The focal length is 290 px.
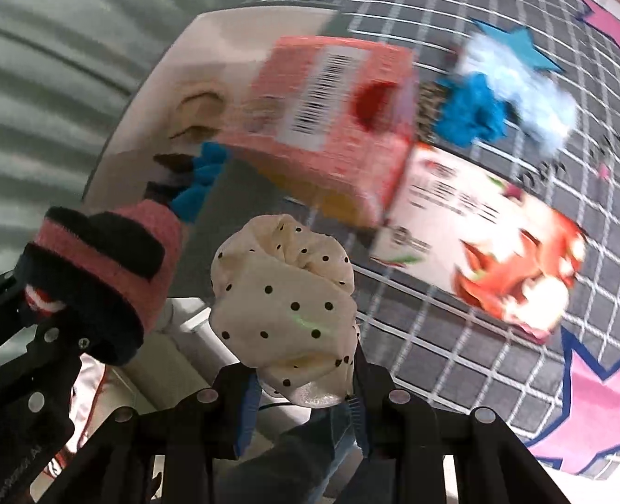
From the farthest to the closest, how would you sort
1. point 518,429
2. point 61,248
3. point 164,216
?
point 518,429 > point 164,216 > point 61,248

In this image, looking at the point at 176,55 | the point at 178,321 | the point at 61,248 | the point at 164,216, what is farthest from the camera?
the point at 178,321

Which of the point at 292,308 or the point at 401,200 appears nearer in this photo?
the point at 292,308

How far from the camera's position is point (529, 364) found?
0.609 ft

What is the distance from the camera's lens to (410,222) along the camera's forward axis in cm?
18.2

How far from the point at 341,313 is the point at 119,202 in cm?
34.9

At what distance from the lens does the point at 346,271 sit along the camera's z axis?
0.372 ft

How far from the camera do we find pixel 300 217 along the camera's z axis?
275 mm

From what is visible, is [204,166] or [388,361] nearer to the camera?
[388,361]

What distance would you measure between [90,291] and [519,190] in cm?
24.0

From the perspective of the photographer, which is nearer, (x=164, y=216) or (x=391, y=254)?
(x=164, y=216)

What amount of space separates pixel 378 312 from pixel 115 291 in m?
0.20

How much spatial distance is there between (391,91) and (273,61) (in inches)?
2.63

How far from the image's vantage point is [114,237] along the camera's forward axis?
8.2 cm

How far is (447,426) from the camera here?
0.214 feet

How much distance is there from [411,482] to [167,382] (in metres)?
0.85

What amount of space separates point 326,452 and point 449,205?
16.95 inches

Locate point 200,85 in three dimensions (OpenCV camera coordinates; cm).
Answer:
(-13.1, -20.5, 28.7)

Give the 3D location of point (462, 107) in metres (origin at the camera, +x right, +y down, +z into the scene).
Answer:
(0.126, -0.121, 0.191)

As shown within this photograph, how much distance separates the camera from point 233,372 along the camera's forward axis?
8.9cm

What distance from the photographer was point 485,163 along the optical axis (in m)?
0.22

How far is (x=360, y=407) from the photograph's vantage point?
0.260 feet

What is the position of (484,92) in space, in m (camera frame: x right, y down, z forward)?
(0.141, -0.131, 0.175)
